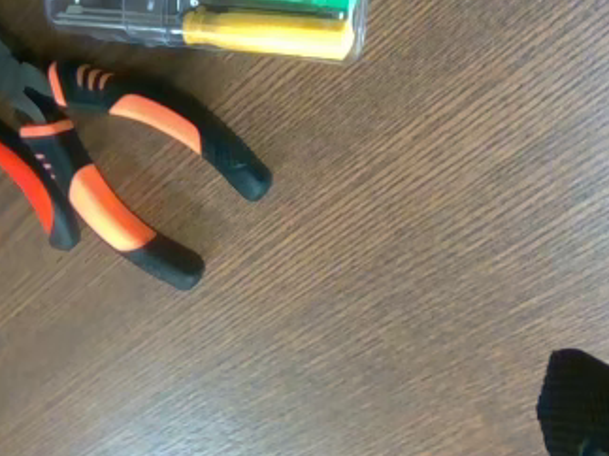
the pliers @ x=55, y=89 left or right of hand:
left
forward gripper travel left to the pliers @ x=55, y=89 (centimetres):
14.5
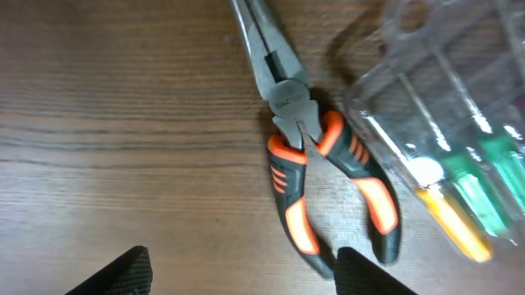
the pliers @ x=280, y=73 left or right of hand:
right
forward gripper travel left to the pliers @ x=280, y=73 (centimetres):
3.7
